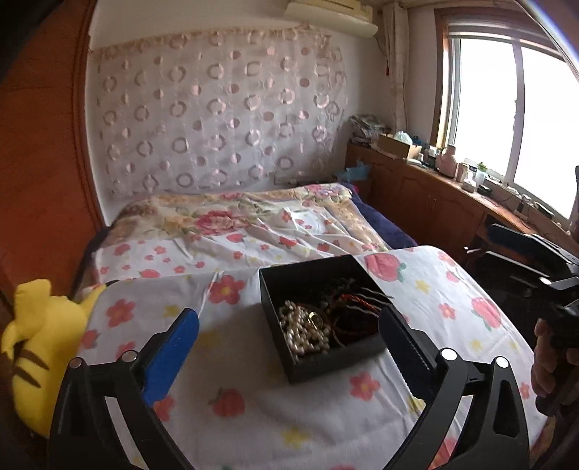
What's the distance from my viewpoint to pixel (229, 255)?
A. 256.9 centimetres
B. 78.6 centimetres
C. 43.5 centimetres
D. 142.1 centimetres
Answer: B
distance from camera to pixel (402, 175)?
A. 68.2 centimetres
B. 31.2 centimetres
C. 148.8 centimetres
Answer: C
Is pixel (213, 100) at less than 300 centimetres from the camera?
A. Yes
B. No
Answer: A
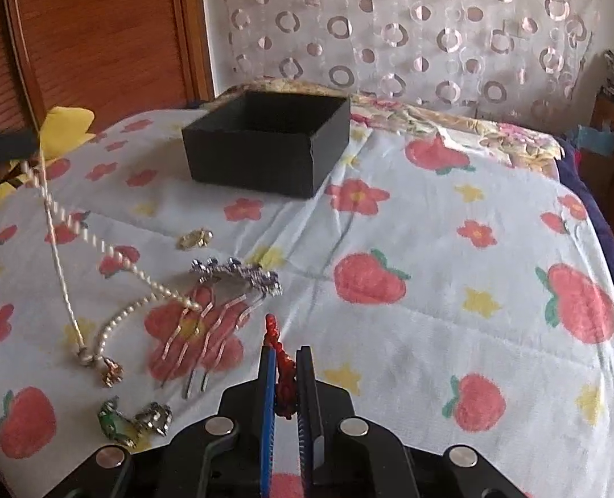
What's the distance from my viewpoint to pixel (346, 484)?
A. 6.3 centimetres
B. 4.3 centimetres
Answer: A
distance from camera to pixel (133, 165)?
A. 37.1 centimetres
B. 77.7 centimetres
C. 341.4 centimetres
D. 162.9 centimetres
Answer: A
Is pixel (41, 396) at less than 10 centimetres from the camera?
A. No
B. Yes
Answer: A
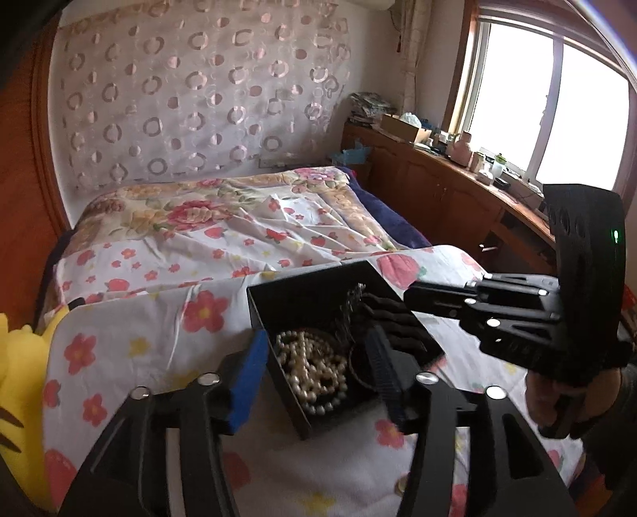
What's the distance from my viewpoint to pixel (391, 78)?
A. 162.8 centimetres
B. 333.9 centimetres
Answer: A
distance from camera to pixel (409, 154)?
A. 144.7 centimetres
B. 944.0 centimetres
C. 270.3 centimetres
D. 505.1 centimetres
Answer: A
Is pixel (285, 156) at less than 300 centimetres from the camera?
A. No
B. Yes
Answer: B
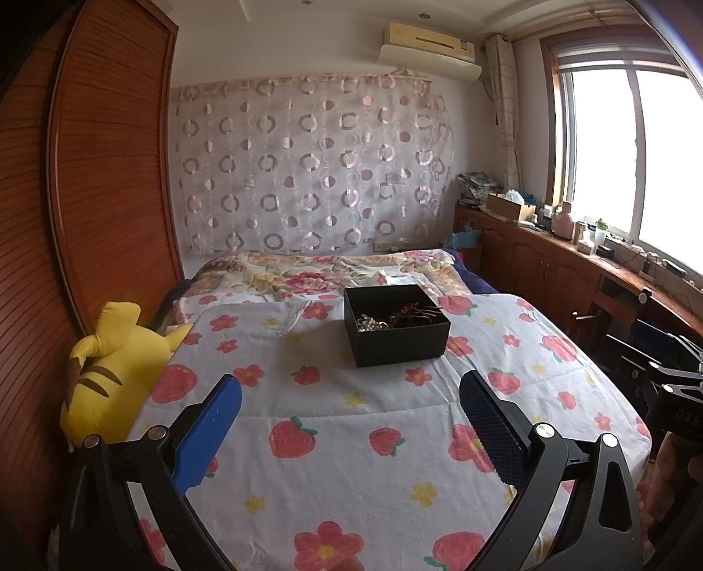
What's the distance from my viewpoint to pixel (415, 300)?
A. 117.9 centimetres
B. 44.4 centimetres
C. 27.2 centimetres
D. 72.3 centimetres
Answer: B
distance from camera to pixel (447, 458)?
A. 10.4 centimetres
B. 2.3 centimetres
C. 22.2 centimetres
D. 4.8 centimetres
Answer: C
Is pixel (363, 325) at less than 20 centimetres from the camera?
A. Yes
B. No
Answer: B
